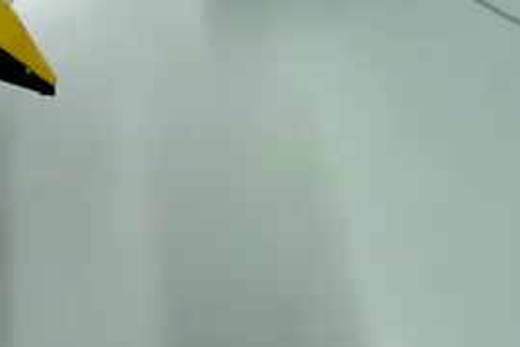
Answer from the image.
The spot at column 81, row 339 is 0.0 centimeters above the table.
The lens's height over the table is 17.4 centimeters.
